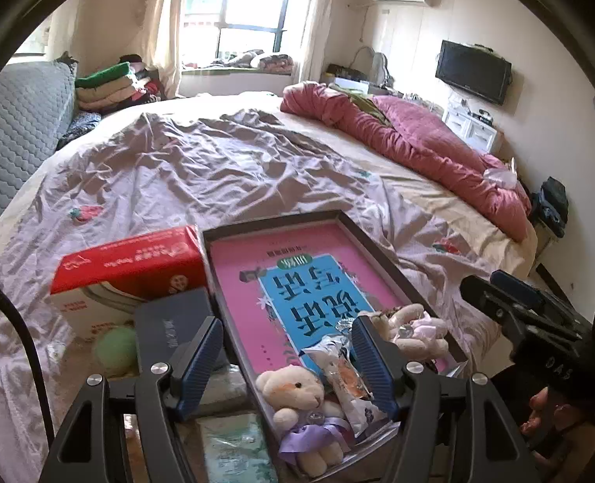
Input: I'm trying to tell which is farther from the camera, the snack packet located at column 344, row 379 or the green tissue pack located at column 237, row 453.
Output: snack packet
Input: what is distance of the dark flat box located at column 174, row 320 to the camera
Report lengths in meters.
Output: 0.174
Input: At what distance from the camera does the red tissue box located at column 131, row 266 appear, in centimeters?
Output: 17.9
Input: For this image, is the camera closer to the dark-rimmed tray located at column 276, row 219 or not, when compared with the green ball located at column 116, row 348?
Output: no
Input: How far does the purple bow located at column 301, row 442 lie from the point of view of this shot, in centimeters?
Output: 12.4
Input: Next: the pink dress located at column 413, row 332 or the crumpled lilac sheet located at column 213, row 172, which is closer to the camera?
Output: pink dress
